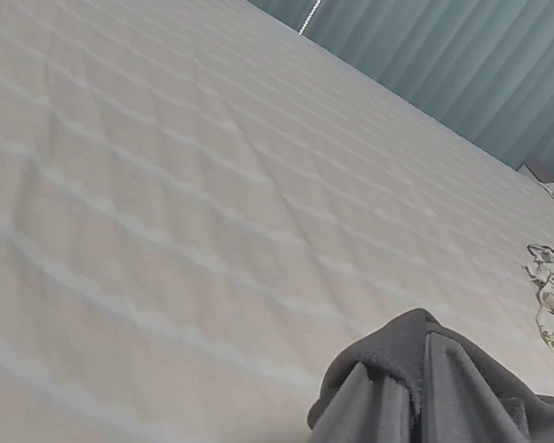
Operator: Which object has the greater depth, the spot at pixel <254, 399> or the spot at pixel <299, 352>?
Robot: The spot at pixel <299, 352>, by depth.
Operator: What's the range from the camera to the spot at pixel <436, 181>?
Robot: It's roughly 74.7 cm from the lens.
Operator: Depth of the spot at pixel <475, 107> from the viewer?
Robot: Estimated at 147.6 cm.
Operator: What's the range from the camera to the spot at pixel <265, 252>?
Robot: The depth is 38.5 cm.
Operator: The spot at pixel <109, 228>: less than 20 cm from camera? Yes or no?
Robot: no
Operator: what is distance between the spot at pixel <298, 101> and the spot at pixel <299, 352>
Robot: It comes to 54.0 cm.
